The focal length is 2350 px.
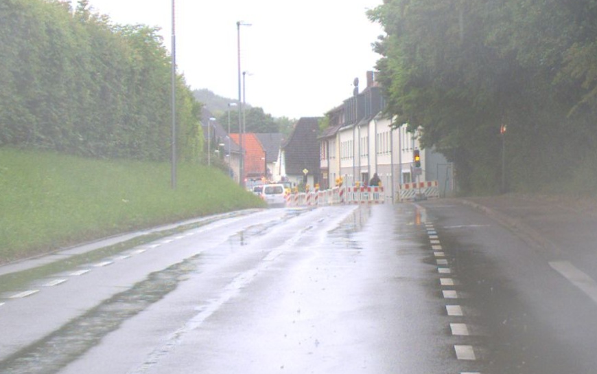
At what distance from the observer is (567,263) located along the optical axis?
26.5 meters

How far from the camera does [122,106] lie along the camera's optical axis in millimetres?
66586

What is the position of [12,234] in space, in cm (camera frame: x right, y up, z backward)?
(-356, -58, -2940)

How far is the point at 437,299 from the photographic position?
20.9 metres

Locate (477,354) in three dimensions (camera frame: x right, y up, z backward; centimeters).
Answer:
(122, -112, -1592)

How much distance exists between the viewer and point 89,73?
5902 centimetres

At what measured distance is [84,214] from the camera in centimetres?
3661

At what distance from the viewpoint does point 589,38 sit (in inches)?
1658

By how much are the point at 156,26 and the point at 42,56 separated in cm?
2515

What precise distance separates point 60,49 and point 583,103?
11.9m

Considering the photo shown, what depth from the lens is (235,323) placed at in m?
18.5

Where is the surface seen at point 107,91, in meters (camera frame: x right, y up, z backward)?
(-5.00, 2.50, -61.74)

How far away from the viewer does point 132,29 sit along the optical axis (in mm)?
67466

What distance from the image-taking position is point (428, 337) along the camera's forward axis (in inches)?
678
